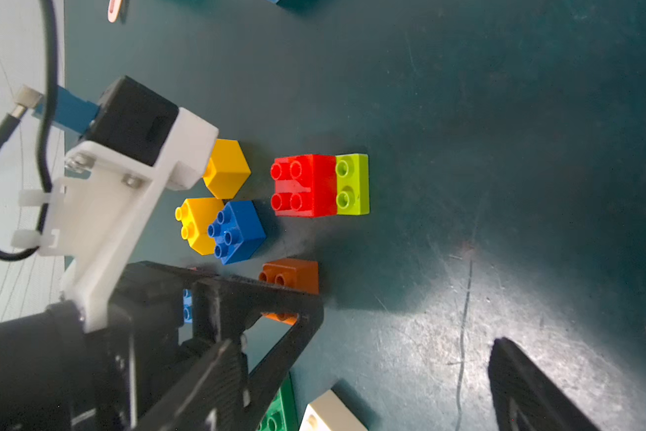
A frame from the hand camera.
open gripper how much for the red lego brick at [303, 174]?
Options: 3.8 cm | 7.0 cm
3.8 cm
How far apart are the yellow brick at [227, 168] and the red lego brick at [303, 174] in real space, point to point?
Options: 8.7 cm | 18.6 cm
8.7 cm
